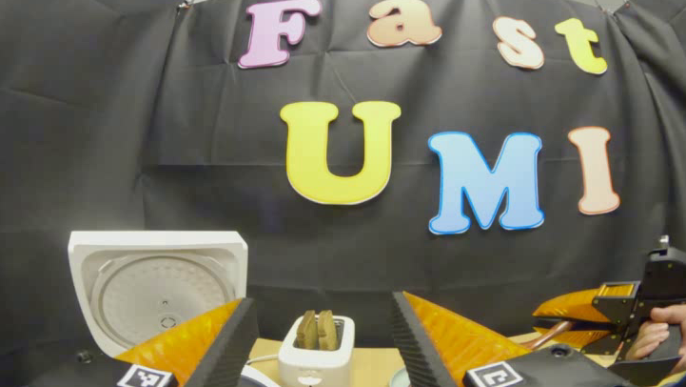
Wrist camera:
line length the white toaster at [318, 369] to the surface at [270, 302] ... 0.447m
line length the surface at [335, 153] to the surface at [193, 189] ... 0.480m
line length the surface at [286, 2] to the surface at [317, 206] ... 0.867m
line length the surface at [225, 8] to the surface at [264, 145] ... 0.718m
